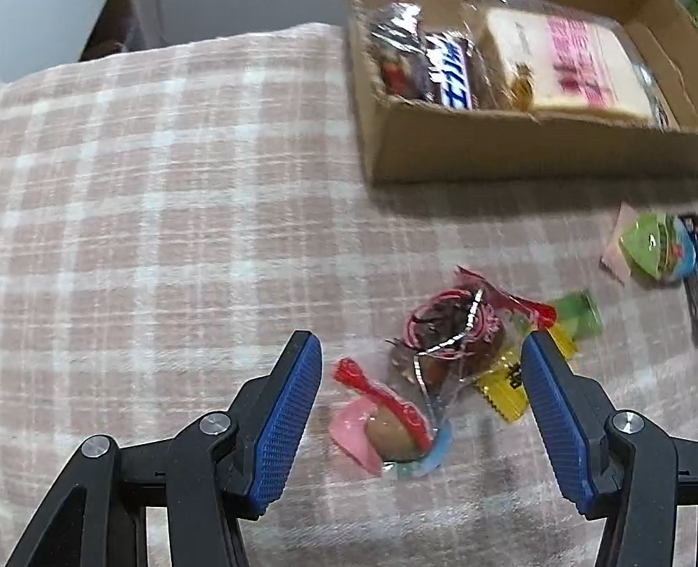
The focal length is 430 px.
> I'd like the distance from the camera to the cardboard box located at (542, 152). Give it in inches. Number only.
7.2
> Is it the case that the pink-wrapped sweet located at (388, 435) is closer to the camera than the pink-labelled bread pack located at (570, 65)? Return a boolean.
True
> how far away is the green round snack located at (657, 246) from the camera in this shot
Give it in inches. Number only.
7.5
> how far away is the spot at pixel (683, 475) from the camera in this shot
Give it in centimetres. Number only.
5.8
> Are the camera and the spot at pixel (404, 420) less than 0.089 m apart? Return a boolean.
False
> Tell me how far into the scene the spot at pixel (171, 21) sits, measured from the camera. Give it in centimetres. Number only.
61.7
